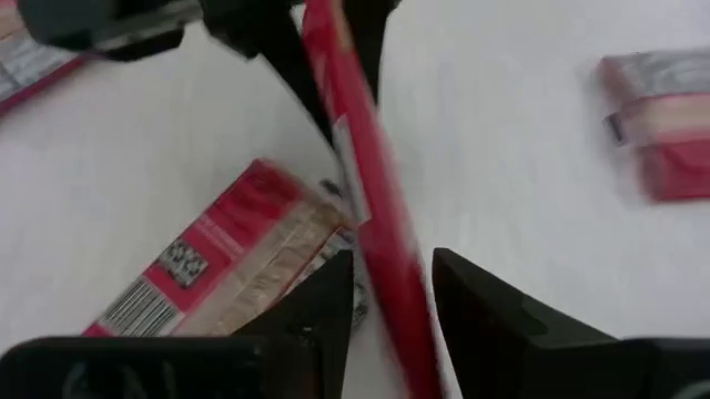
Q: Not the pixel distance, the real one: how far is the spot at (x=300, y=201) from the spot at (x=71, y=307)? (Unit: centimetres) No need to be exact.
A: 13 cm.
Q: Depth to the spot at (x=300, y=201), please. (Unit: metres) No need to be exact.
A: 0.19 m.
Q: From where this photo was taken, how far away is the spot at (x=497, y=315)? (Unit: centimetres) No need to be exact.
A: 7 cm.
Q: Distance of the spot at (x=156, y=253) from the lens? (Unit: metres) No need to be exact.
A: 0.19 m.
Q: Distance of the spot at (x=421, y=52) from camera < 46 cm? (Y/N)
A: Y.
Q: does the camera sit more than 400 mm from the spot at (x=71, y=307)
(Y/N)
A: N.
